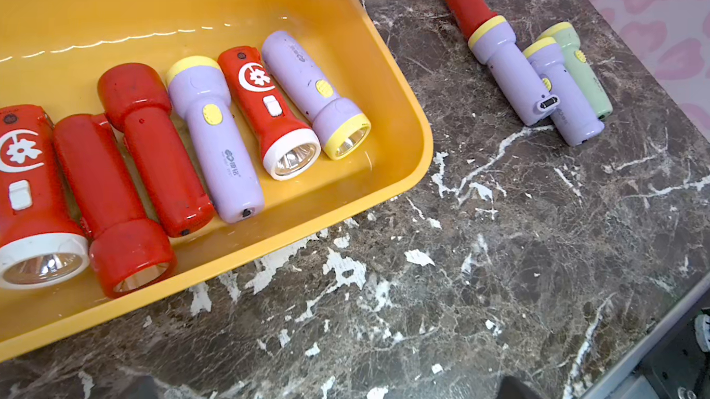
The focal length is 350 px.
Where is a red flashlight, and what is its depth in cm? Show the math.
Pixel: (134, 96)
Opposite edges: (118, 65), (199, 228)
Apparent span = √((199 - 118)² + (228 - 65)²) = 182 px
Actual span ≈ 12.4 cm
Distance from the camera = focal length × actual span / apparent span = 350 × 12.4 / 182 = 23.8 cm
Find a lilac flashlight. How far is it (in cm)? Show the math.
Pixel: (196, 81)
Opposite edges: (187, 57), (240, 219)
Apparent span = √((240 - 187)² + (219 - 57)²) = 170 px
Actual span ≈ 12.5 cm
Distance from the camera = focal length × actual span / apparent span = 350 × 12.5 / 170 = 25.7 cm
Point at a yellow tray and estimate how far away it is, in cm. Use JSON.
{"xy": [20, 22], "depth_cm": 26.5}
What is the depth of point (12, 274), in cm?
20.0
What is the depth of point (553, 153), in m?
0.399
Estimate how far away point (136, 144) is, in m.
0.243
